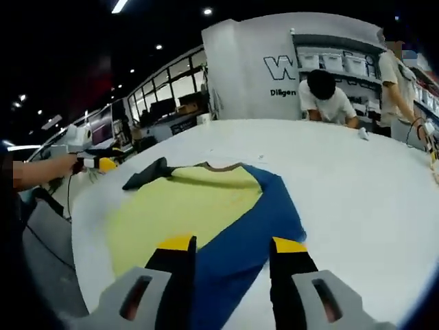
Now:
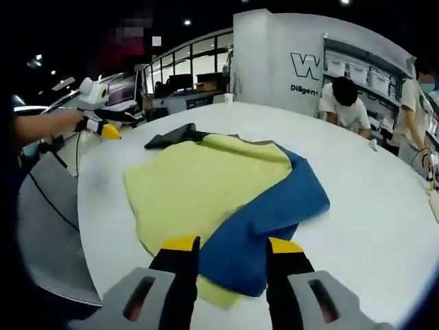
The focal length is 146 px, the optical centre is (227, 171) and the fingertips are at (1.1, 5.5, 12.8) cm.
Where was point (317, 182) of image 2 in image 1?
[291, 204]
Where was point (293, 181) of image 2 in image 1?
[263, 207]
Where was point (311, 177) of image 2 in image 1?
[284, 198]
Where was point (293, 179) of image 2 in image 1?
[263, 205]
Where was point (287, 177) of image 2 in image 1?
[256, 203]
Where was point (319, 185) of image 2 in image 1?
[292, 208]
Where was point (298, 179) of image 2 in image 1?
[268, 205]
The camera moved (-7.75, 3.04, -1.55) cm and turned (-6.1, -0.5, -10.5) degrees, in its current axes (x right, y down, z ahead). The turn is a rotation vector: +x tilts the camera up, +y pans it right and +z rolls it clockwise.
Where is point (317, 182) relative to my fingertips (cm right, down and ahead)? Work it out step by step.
Match in image 1: (291, 204)
Lens distortion: too large to triangulate
Estimated depth: about 25.7 cm
Right of the camera: about 18.4 cm
Down from the camera: about 2.2 cm
Offset = (right, down, depth) - fingertips = (18.4, 2.2, 25.7) - (1.1, 5.5, 12.8) = (17.3, -3.3, 12.9) cm
Between the fingers? no
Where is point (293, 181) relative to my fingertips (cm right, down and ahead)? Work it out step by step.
Match in image 1: (263, 207)
Lens distortion: too large to triangulate
Estimated depth: about 25.6 cm
Right of the camera: about 12.4 cm
Down from the camera: about 1.7 cm
Offset = (right, down, depth) - fingertips = (12.4, 1.7, 25.6) - (1.1, 5.5, 12.8) = (11.3, -3.8, 12.8) cm
Between the fingers? no
